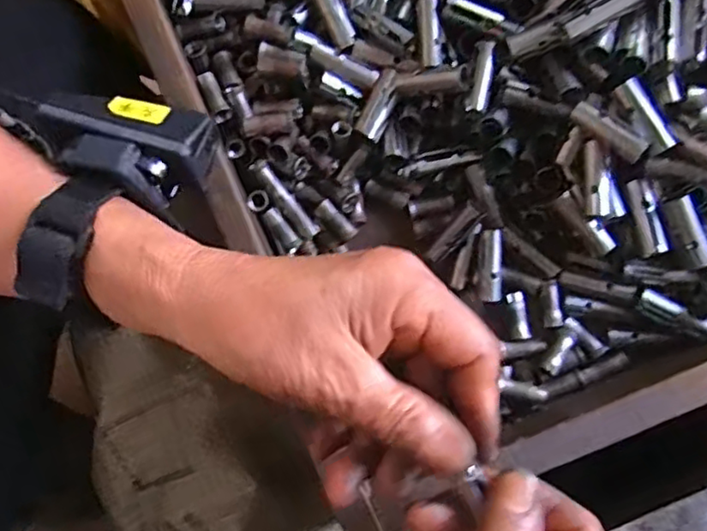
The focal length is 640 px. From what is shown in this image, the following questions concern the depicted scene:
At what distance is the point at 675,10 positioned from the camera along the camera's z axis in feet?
0.974

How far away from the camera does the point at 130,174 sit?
0.254 meters

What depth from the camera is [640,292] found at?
1.062 feet

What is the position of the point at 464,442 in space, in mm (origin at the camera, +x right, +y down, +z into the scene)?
(39, 62, 225)

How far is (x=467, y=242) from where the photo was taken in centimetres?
33.8

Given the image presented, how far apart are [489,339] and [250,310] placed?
86 mm

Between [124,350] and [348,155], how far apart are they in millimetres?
162

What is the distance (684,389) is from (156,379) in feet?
0.861

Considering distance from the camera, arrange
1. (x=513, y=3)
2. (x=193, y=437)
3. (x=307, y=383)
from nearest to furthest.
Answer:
(x=307, y=383) < (x=513, y=3) < (x=193, y=437)

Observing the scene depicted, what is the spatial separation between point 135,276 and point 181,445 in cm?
14.9

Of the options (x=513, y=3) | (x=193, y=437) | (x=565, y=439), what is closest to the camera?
(x=565, y=439)

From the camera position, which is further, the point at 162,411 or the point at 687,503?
the point at 162,411

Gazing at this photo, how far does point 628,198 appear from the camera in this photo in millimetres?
310

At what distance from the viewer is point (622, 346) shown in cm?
33.1

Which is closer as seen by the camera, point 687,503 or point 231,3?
point 687,503

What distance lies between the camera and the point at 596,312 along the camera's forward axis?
332mm

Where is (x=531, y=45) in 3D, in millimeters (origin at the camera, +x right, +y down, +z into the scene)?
(86, -106, 310)

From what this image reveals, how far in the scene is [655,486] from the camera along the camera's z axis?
0.309 metres

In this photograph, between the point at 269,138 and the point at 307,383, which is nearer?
the point at 307,383

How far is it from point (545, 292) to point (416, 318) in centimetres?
13.6

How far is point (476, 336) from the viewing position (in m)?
0.227

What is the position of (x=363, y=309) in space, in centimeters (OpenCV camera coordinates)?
(0.3, 1.5, 22.2)

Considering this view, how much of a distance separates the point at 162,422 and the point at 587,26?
0.295 m
